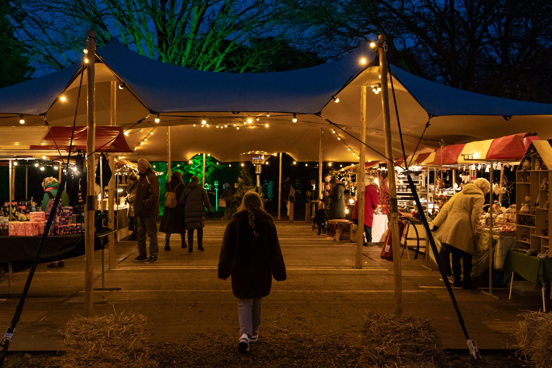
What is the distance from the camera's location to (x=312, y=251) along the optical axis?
33.9 ft

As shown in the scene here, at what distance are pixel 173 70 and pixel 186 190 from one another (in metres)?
3.29

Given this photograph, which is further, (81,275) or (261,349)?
(81,275)

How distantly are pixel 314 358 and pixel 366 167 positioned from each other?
1002cm

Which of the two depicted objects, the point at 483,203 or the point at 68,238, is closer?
the point at 68,238

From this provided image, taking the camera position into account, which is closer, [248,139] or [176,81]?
[176,81]

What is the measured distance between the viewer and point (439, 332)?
4.83 m

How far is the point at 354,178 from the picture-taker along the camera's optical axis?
16.9 metres

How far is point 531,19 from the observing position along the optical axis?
59.8ft

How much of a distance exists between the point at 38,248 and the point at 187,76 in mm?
3757

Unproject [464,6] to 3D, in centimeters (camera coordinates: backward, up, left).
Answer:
(-1876, 670, -708)

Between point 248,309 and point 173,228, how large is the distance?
5741 mm

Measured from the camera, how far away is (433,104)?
20.9 feet

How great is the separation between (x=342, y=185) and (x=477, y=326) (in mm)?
7879

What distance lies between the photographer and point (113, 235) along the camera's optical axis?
740cm

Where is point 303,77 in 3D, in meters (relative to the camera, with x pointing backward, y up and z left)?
(-6.93, 1.50, -0.39)

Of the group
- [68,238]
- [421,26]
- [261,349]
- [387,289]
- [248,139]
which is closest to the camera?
[261,349]

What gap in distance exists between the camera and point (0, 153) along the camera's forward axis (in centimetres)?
673

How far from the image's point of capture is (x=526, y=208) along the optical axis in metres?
6.44

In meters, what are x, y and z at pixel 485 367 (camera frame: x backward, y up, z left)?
(-4.11, -1.49, -1.70)

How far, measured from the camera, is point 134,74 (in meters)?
6.31

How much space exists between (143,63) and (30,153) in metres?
2.02

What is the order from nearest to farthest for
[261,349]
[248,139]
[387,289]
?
[261,349], [387,289], [248,139]
